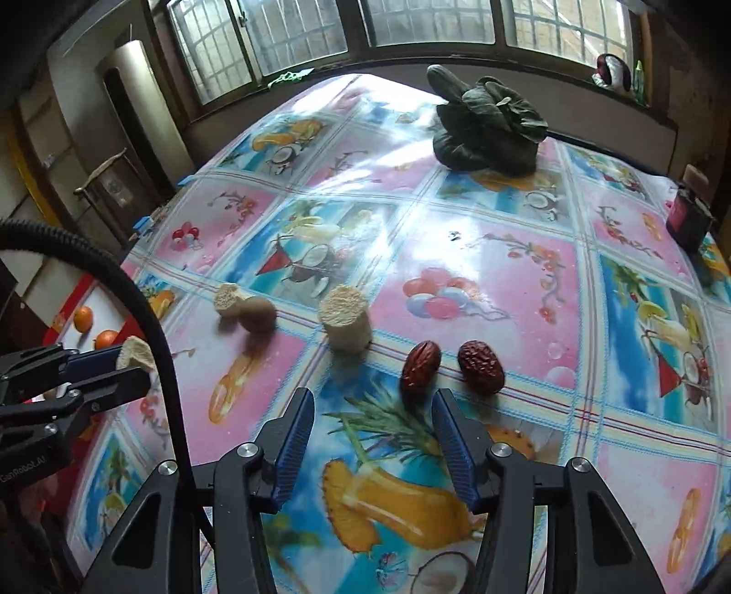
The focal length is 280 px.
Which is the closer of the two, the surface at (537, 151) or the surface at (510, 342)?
The surface at (510, 342).
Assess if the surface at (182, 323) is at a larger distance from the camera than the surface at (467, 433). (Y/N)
Y.
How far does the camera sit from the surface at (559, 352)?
About 13.0 centimetres.
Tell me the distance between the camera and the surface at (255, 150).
About 30.2 centimetres.
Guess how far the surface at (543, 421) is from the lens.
About 11.3 centimetres.
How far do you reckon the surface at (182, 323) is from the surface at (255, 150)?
About 25.4 centimetres.
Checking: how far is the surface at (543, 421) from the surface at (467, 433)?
About 6.3 centimetres.
